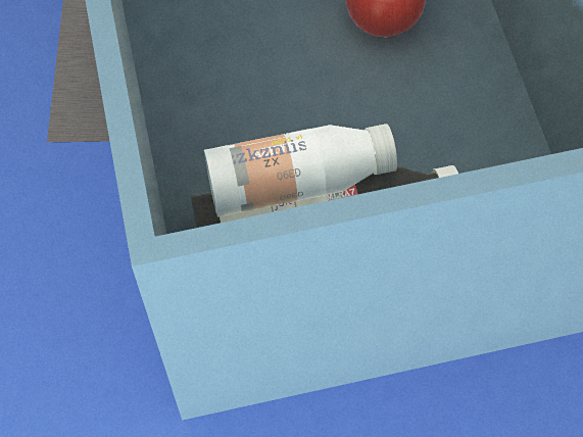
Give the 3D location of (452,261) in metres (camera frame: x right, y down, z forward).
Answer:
(0.085, 0.023, 0.617)

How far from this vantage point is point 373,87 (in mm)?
849

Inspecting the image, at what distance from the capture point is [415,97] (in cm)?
84.4

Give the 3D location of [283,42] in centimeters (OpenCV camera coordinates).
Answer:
(-0.6, -13.2, 87.0)

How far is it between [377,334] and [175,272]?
17.0 cm

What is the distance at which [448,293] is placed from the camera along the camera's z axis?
65.3 centimetres

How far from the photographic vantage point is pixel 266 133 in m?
0.832

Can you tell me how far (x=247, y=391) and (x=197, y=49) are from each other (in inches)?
11.07

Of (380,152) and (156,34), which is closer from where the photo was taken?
(380,152)

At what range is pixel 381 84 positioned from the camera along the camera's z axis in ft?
2.789

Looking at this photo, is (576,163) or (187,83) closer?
(576,163)

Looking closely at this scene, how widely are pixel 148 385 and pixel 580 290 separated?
0.276 m

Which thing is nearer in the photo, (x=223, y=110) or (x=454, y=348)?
(x=454, y=348)

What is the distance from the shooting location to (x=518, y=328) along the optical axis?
2.380 ft

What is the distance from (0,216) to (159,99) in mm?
142

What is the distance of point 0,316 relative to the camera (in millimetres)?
773

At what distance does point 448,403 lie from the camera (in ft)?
2.418

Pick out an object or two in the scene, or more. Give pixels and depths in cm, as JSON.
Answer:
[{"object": "bottle", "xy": [296, 165], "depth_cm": 70.4}]
